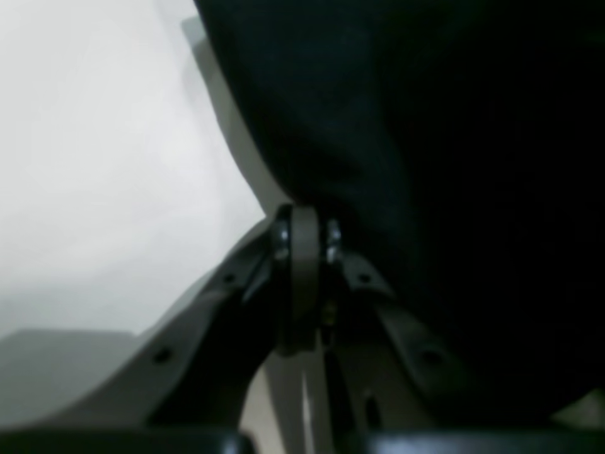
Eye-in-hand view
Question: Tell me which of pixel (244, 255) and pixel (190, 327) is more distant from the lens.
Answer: pixel (244, 255)

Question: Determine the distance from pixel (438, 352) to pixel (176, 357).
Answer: 1.9 inches

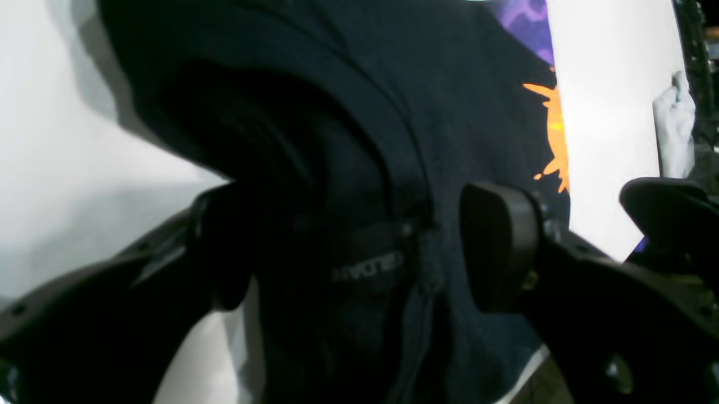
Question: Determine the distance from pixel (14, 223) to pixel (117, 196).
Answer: 0.9 inches

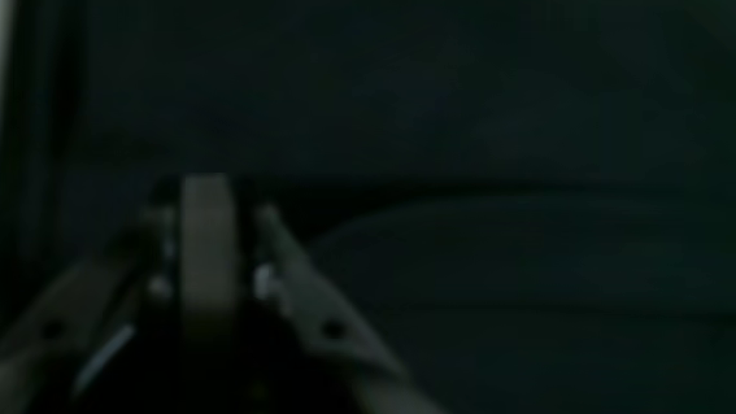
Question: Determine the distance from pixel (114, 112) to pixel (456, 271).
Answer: 4.0 inches

